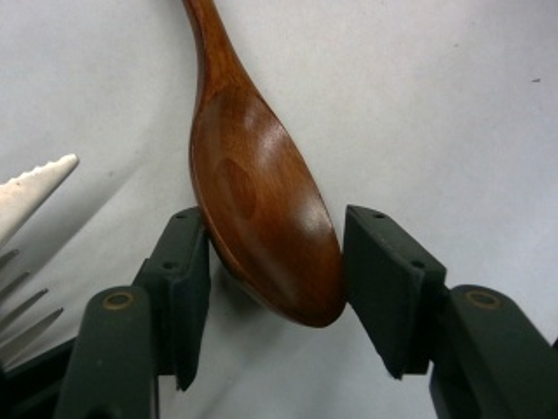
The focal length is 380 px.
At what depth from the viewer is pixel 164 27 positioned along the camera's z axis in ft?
0.37

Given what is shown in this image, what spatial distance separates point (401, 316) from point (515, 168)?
0.304 ft

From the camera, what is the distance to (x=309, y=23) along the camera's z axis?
124 mm

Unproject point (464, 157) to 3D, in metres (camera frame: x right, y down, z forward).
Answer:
(0.062, -0.017, 0.134)

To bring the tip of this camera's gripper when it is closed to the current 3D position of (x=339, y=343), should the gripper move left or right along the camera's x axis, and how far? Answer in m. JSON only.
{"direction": "right", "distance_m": 0.019}

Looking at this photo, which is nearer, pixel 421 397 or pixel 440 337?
pixel 440 337

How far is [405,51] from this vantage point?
13.1 cm

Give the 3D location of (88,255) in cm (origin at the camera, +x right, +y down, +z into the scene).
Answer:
(-5.4, 1.3, 10.3)

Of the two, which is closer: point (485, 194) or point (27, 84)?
point (27, 84)

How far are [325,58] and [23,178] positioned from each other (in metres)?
0.09

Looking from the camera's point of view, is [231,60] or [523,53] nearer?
[231,60]

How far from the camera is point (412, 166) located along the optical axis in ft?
0.42

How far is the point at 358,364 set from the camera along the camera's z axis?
0.392 feet

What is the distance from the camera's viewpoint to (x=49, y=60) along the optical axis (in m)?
0.10

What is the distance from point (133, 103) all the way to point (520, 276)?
0.454 ft

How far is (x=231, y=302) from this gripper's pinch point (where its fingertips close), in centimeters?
2.4

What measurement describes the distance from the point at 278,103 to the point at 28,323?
3.79 inches

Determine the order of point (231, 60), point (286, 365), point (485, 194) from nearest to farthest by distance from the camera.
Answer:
point (231, 60), point (286, 365), point (485, 194)

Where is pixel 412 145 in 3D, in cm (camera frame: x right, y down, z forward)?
(4.4, -2.1, 12.9)

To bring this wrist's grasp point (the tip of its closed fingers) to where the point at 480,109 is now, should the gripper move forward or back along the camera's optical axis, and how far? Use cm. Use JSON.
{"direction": "forward", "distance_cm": 2.3}

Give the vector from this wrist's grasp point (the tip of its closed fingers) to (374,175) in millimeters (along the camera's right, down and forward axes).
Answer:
(31, -19, 11)

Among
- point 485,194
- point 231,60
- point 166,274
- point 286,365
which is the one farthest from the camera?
point 485,194

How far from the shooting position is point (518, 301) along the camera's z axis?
0.13 m

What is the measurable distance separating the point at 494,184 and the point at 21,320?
0.503 ft

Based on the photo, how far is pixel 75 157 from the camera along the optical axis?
0.09m

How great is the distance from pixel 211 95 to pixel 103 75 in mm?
42

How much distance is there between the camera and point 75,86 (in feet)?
0.34
